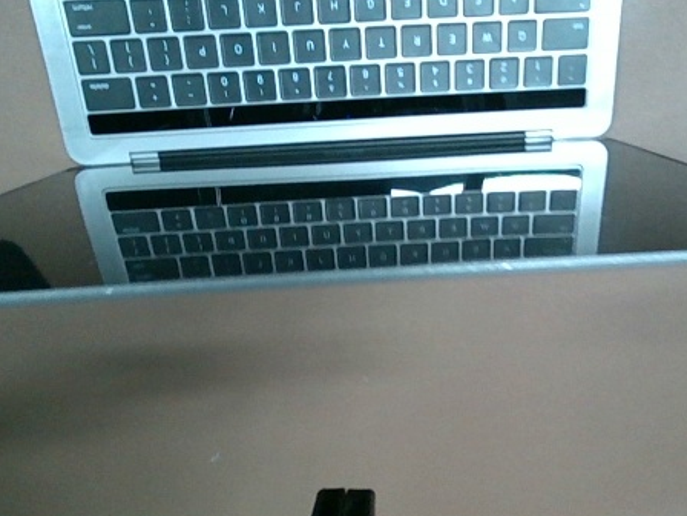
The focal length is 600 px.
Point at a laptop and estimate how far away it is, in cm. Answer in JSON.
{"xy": [290, 100], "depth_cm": 31.9}
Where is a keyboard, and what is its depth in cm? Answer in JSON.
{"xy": [187, 16], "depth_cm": 30.0}
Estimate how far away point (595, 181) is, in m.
0.261
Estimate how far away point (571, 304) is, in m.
0.379
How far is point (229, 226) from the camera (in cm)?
24.2
